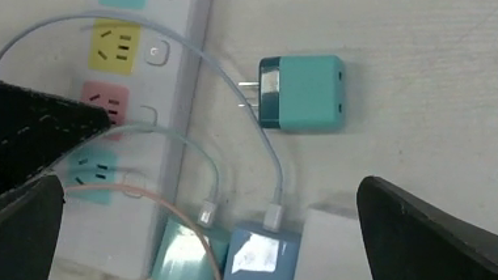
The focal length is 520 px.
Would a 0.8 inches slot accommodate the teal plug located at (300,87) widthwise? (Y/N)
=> N.
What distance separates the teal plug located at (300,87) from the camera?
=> 28.3 centimetres.
